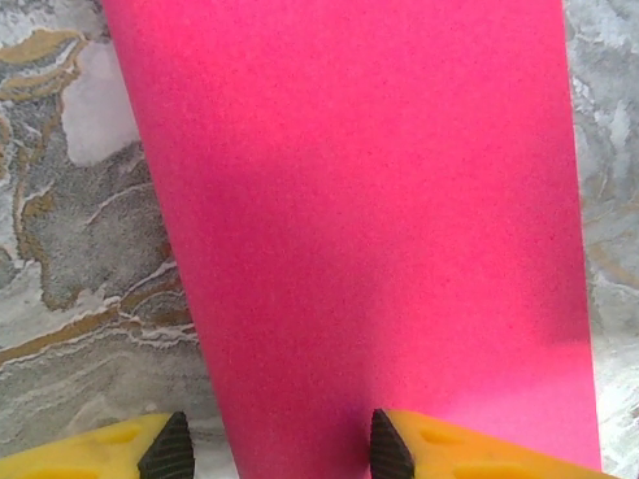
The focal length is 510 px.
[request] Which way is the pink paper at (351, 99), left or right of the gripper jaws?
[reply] Right
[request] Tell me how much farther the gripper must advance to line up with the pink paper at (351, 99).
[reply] Approximately 2cm
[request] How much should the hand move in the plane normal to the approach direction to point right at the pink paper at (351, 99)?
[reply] 1cm right, then 6cm up
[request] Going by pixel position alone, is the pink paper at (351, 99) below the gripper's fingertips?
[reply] No
